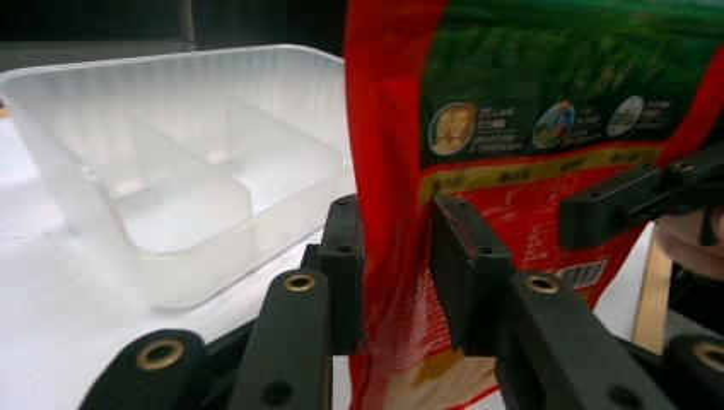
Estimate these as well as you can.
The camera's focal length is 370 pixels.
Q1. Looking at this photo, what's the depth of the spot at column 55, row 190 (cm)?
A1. 21.3 centimetres

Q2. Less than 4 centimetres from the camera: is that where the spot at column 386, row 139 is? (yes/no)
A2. no

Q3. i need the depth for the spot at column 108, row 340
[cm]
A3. 18.4 centimetres

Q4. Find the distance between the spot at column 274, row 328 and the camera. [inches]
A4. 2.2 inches

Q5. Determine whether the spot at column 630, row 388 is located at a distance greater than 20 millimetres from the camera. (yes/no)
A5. yes

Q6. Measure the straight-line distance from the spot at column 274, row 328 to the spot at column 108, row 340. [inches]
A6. 7.0 inches

